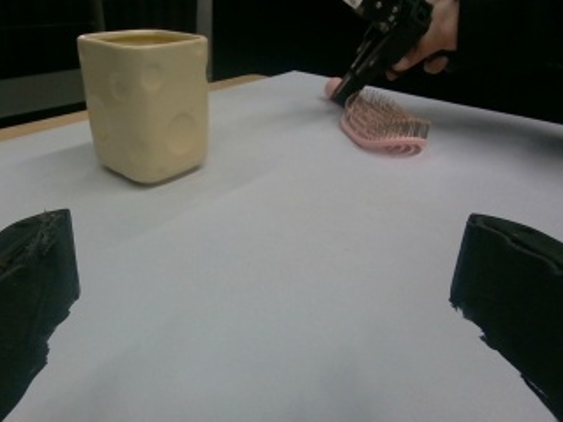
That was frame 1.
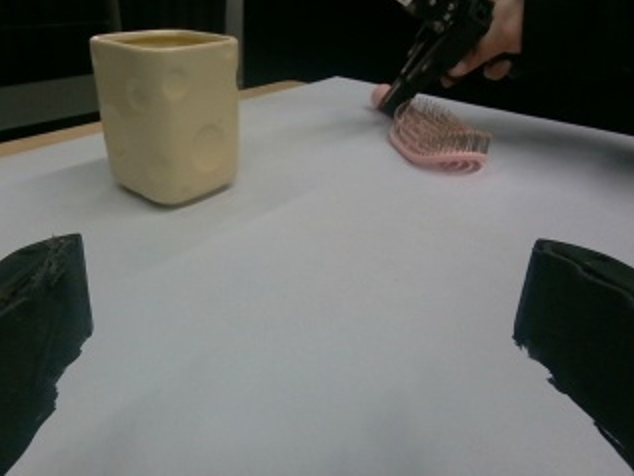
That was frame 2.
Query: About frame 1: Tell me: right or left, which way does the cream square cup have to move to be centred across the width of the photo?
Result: Right.
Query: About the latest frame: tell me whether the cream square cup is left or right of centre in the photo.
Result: Left.
